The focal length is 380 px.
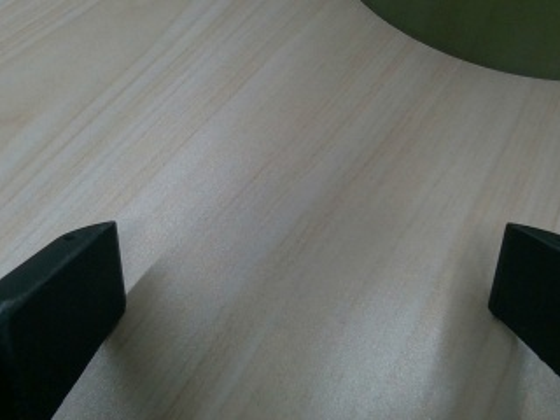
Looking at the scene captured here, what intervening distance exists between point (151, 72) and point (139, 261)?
0.235 ft

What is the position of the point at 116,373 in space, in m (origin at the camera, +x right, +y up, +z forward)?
(-0.040, -0.040, 0.092)

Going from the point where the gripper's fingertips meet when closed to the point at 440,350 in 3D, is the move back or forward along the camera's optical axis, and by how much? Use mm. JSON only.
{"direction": "back", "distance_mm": 19}

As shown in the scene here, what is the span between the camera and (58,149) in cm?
12.1

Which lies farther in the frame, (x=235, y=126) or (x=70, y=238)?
(x=235, y=126)

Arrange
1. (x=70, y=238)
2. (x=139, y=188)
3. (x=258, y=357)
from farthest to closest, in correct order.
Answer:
1. (x=139, y=188)
2. (x=258, y=357)
3. (x=70, y=238)

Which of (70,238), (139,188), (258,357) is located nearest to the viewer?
(70,238)

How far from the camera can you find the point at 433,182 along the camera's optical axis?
11.7 cm

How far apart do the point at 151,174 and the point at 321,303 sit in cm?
6.4

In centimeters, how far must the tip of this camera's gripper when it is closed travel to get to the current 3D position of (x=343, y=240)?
1.2

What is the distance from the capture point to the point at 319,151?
0.398ft

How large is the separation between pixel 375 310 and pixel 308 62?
0.298 ft

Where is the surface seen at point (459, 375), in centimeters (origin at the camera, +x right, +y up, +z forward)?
(4.4, -4.0, 9.3)

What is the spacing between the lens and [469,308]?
0.327 ft

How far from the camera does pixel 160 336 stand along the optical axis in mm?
96

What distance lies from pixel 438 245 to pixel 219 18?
0.386 feet

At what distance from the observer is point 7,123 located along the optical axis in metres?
0.125

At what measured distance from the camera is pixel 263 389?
0.297 ft

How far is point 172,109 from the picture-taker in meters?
0.128

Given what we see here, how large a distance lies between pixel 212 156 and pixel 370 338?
0.231 ft

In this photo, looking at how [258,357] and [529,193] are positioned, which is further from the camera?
[529,193]

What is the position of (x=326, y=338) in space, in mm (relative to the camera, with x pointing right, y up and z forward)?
(12, -32, 96)

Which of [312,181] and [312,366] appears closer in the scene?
[312,366]

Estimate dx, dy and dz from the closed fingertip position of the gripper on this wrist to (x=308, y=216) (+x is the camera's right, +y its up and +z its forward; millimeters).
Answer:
(1, 6, -3)

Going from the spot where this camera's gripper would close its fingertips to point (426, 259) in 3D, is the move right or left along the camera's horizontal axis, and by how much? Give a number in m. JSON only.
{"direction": "right", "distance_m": 0.033}

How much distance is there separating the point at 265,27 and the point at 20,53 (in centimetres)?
9.3

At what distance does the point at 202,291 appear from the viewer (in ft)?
0.331
